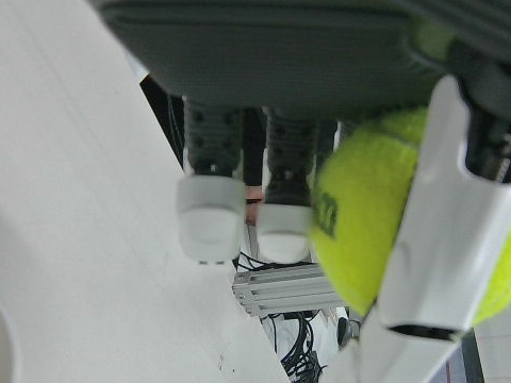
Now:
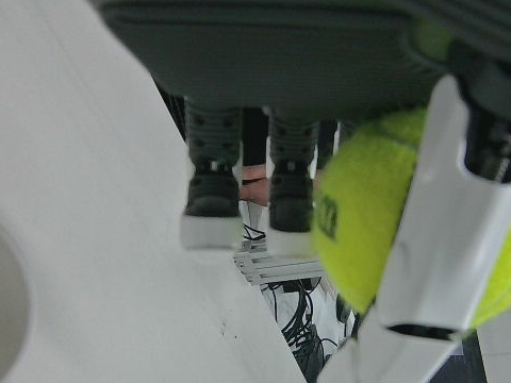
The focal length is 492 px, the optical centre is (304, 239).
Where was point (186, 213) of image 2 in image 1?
moved
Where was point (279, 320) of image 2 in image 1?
[279, 350]
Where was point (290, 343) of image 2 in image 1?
[289, 372]
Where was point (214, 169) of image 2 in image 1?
moved
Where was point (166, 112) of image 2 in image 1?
[166, 143]
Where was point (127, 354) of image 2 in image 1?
out of view
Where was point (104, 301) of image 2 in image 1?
[98, 340]
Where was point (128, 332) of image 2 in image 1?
[121, 371]
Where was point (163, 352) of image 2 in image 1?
out of view
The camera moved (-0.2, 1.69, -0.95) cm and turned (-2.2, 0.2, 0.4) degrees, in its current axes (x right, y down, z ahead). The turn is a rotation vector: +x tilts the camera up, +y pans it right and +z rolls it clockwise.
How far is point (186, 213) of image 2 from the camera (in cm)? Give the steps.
Match in image 1: it moved, so can't triangulate
Depth by eye ~ 15.4 cm
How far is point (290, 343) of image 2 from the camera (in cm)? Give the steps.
Match in image 1: (289, 372)
Lens distortion: small
Without the rotation = (289, 372) rotated by (2.2, -0.2, -0.4) degrees = (288, 352)
Disparity in y = 352 - 343 = 9 px, too small to triangulate
Depth by eye ~ 100.2 cm
